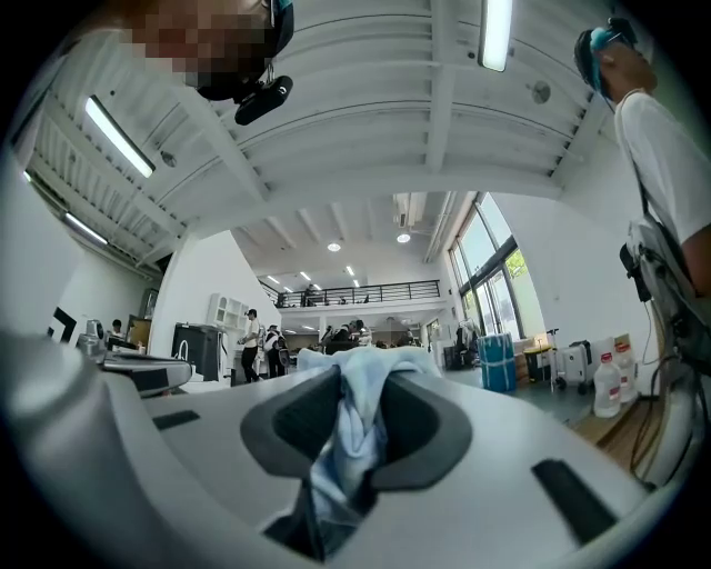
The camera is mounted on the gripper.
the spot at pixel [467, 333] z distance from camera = 470.1 centimetres
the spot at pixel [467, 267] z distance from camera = 514.9 centimetres
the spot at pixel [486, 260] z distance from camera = 408.8 centimetres
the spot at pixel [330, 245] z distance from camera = 697.5 centimetres
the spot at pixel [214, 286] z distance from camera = 313.3 centimetres
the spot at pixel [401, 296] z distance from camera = 706.4 centimetres
